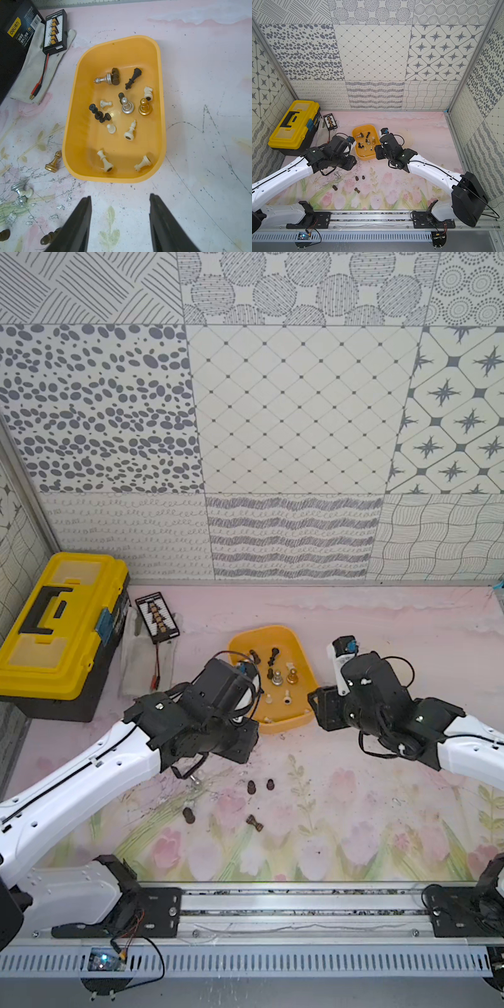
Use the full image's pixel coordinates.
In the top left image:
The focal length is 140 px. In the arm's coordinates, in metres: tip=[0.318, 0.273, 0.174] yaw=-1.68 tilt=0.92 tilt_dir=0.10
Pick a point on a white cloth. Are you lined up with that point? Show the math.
White cloth: at (36, 65)
Going straight down, the gripper lands at: (144, 196)
Offset right in the picture ≈ -0.281 m
Offset up in the picture ≈ 0.314 m
Picture right, in the arm's axes = (cos(yaw), sin(yaw)) = (cos(-1.68), sin(-1.68)) = (-0.109, -0.994)
Picture up, in the arm's axes = (-sin(yaw), cos(yaw)) = (0.994, -0.109)
Move = offset right × picture right + offset up × picture up = -0.281 × (-0.109, -0.994) + 0.314 × (0.994, -0.109) = (0.343, 0.245) m
New position = tip + move = (0.318, 0.273) + (0.343, 0.245) = (0.661, 0.518) m
Distance to move = √(0.343² + 0.245²) = 0.422 m
Lined up (within 0.02 m)? 0.422 ≥ 0.02, so no
